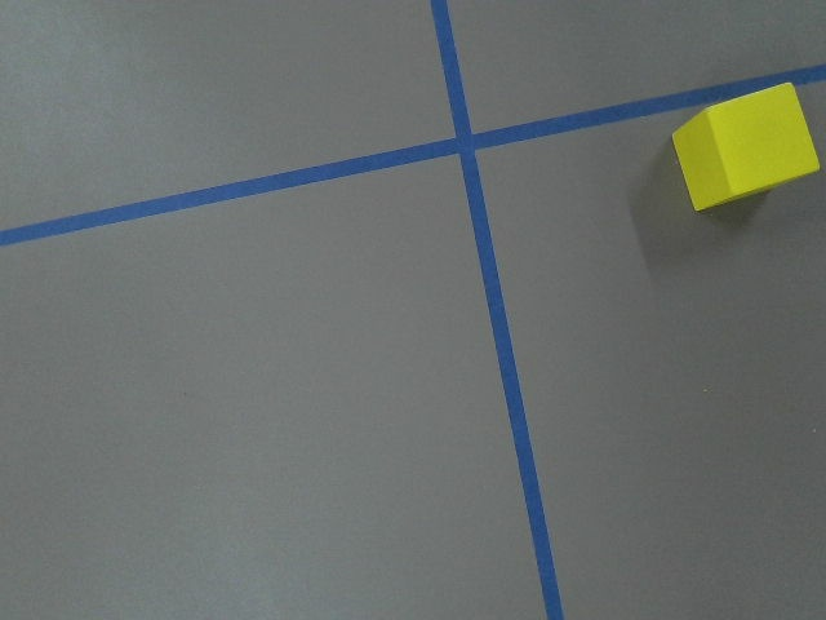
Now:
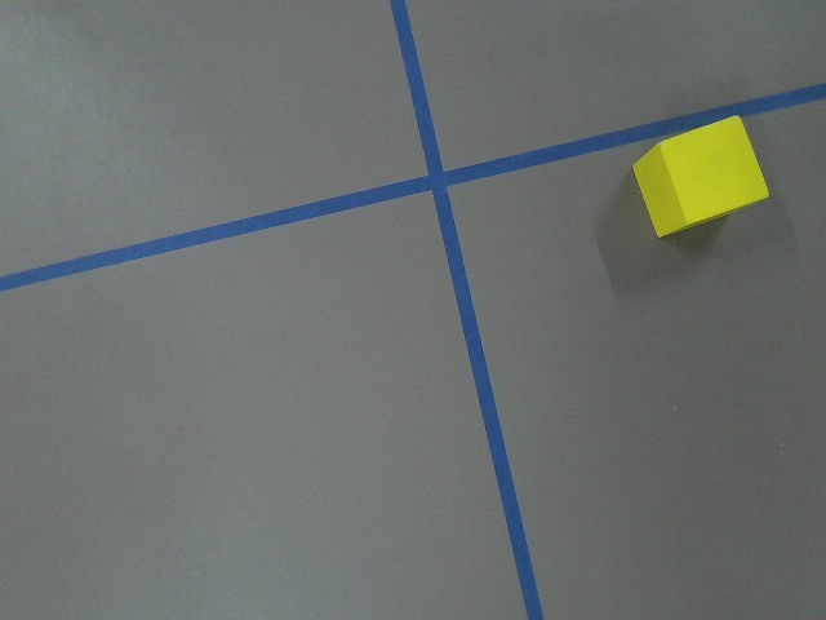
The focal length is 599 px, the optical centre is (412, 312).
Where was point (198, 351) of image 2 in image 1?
[207, 316]
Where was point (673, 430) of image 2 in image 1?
[702, 413]
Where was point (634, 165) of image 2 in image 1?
[673, 134]
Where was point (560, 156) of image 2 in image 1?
[596, 122]
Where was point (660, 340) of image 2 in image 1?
[693, 319]
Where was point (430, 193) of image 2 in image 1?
[457, 156]
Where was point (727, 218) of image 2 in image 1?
[768, 194]
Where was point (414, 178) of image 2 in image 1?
[441, 140]
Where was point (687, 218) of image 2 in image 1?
[732, 190]
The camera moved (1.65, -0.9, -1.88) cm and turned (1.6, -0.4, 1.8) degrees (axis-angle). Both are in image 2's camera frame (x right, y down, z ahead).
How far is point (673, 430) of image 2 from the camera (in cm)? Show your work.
Same point in image 1: (702, 413)
Lens distortion: small
Corrected for the turn = (702, 413) rotated by (-1.6, 0.4, -1.8) degrees = (712, 421)
Parallax in x = 712 - 673 = 39 px
Pixels from centre = 712 - 412 = 300 px
Depth = (focal length · move right - pixels from centre · move ahead) / parallax = (599 · 1.65 - 300 · (-1.88)) / 39 = (988.35 - (-564)) / 39 = 1552.35 / 39 = 39.8 cm
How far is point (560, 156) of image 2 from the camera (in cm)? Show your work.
Same point in image 1: (596, 122)
Lens distortion: small
Corrected for the turn = (596, 122) rotated by (-1.6, 0.4, -1.8) degrees = (593, 134)
Parallax in x = 593 - 560 = 33 px
Pixels from centre = 593 - 412 = 181 px
Depth = (focal length · move right - pixels from centre · move ahead) / parallax = (599 · 1.65 - 181 · (-1.88)) / 33 = (988.35 - (-340.28)) / 33 = 1328.63 / 33 = 40.3 cm
